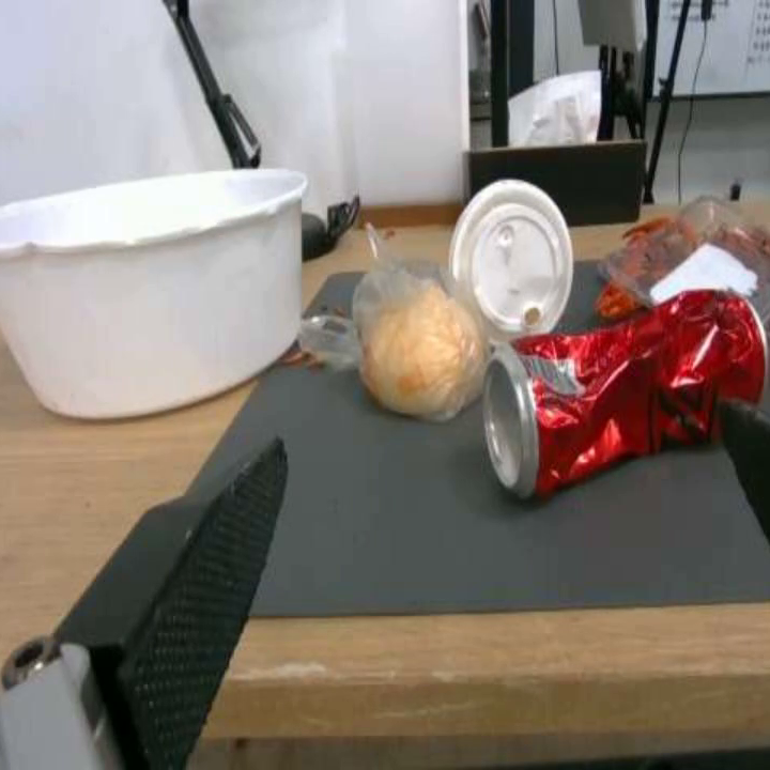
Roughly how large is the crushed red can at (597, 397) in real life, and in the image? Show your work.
True span: about 14.0 cm
Opposite edges: (485, 429), (766, 351)
Span in the image = sqrt((766 - 485)^2 + (429 - 351)^2) = 292 px
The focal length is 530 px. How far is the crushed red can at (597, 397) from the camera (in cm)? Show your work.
Depth = focal length * true span / span in the image = 530 * 14.0 / 292 = 25.4 cm
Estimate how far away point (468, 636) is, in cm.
19.2
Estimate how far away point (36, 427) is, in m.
0.336
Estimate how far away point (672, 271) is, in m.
0.411
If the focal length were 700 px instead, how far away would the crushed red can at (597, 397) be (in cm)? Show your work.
Depth = focal length * true span / span in the image = 700 * 14.0 / 292 = 33.6 cm
